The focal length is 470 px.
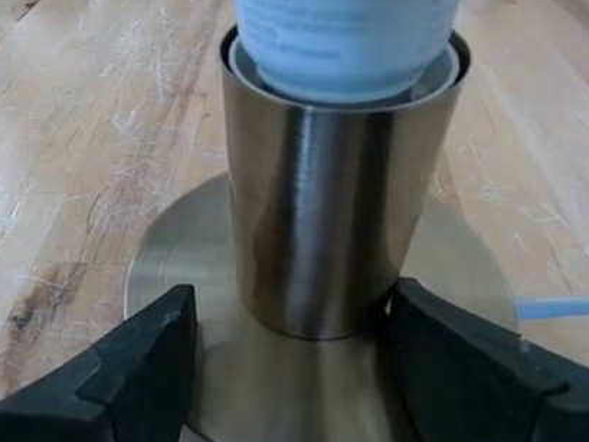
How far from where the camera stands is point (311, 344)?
0.102 m

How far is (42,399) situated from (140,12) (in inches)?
10.52

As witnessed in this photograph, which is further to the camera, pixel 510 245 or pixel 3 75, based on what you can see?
pixel 3 75

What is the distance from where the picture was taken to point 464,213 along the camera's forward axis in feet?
0.521

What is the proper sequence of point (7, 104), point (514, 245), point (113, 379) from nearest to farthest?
point (113, 379), point (514, 245), point (7, 104)

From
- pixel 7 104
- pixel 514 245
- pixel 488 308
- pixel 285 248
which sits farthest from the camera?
pixel 7 104

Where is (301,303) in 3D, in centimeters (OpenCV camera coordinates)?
(0.1, 1.7, 9.6)

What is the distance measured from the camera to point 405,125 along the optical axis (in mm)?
72

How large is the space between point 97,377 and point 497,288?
0.329ft

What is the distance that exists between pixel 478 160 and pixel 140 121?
0.133 meters

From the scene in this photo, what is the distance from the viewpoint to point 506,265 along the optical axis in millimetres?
143

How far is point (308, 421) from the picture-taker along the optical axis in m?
0.091

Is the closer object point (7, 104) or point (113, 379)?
point (113, 379)

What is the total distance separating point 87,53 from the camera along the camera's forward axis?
230 mm

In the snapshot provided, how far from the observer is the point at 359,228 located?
0.083 m

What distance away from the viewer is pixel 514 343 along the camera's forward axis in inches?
2.99

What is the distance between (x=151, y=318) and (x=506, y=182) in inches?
5.41

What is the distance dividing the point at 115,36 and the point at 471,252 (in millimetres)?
214

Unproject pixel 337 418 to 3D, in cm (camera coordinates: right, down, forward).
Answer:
(0.8, 3.9, 9.1)

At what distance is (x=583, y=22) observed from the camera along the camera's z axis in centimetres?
28.3

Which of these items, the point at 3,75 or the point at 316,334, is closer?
the point at 316,334

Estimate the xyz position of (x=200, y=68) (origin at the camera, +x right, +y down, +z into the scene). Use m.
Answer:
(-0.046, -0.074, 0.222)

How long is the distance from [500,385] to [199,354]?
0.060 m
